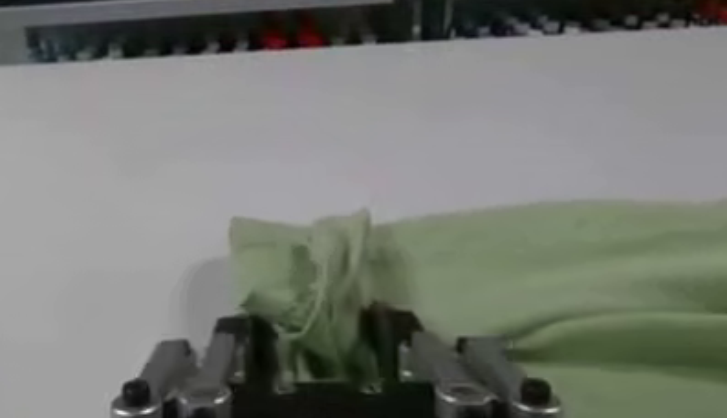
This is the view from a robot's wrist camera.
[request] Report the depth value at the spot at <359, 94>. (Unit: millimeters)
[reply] About 478 mm from the camera.
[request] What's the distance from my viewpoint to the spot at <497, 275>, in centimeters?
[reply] Depth: 29 cm.
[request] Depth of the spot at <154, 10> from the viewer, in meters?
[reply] The spot at <154, 10> sits about 1.17 m away.
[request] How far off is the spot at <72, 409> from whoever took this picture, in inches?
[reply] About 8 in from the camera.
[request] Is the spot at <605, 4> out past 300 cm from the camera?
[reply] no
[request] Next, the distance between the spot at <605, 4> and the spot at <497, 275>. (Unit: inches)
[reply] Looks like 58 in.
